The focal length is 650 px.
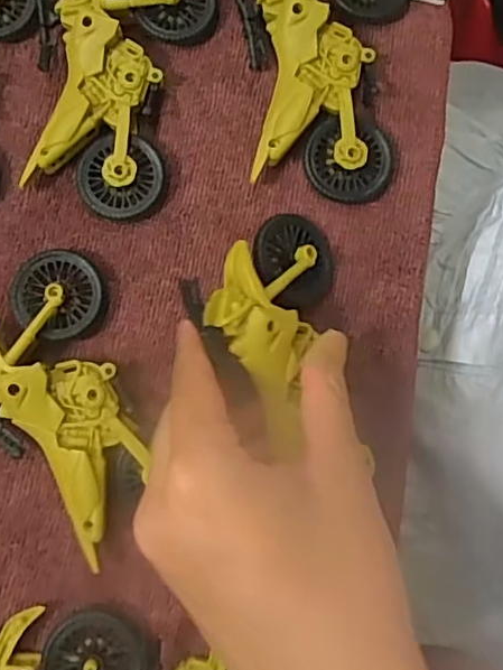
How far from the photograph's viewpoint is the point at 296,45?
0.265 meters

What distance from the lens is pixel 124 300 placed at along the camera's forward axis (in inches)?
10.95

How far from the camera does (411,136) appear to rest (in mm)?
284

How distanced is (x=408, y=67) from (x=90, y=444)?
0.212 meters

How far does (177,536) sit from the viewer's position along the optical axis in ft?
0.648

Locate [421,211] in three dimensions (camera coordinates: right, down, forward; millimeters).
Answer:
(74, -55, 285)

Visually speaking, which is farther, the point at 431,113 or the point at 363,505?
the point at 431,113

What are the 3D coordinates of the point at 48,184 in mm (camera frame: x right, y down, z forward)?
(-89, -66, 275)

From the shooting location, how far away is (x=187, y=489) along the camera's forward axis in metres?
0.195

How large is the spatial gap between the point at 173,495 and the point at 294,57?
18.2 cm

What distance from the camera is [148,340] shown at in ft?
0.912

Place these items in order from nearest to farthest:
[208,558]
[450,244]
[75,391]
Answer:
[208,558]
[75,391]
[450,244]

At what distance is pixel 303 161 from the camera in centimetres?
28.0

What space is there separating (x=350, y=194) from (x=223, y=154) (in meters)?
0.058

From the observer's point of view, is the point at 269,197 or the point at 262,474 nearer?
the point at 262,474

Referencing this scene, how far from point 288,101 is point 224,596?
0.185m

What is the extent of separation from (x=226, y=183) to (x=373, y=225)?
0.217 ft

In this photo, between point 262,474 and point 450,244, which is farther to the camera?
point 450,244

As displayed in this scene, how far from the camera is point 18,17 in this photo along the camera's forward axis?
0.876 feet

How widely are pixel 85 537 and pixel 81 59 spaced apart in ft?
0.630

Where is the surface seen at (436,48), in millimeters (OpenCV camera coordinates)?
(84, -131, 286)

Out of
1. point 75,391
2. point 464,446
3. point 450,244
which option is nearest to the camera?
point 75,391

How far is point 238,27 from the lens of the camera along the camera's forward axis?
27.9 cm
